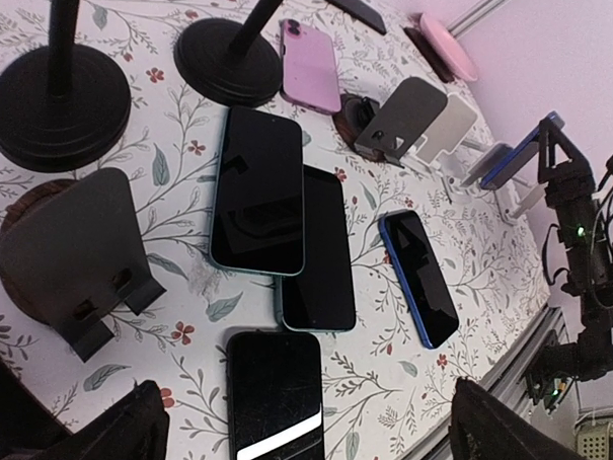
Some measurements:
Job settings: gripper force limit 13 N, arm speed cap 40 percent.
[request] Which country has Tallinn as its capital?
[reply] Tallinn is the capital of Estonia.
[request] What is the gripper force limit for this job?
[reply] The gripper force limit is 13 N.
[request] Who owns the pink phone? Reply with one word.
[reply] Unknown
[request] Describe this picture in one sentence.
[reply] Several smartphones and some phone stands are spread out on a white surface with a leaf and flower pattern, with parts of robotic equipment visible at the edges.
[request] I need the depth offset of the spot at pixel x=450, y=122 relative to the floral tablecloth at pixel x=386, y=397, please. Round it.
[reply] 0.10 m
